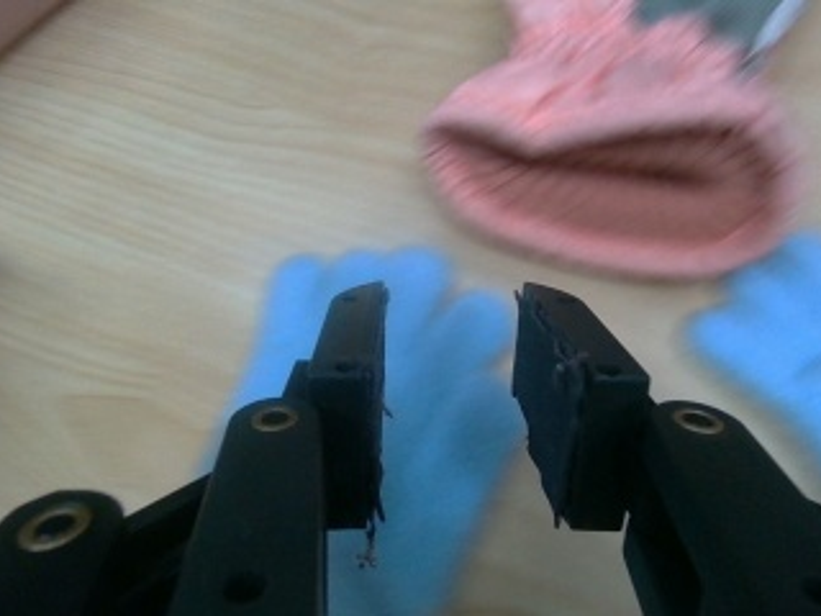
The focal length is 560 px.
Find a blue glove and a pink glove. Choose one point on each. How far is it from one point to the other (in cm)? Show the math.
Blue glove: pixel (452, 429), depth ≈ 14.2 cm
Pink glove: pixel (611, 152), depth ≈ 14.3 cm
Gap in the image plane ≈ 8.2 cm
Depth gap = 14.3 − 14.2 = 0.1 cm
Straight-line distance = √(gap in the image plane² + depth gap²) = √(8.2² + 0.1²) = 8.2 cm
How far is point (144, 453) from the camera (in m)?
0.15
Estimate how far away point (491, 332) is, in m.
0.16
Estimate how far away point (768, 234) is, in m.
0.14
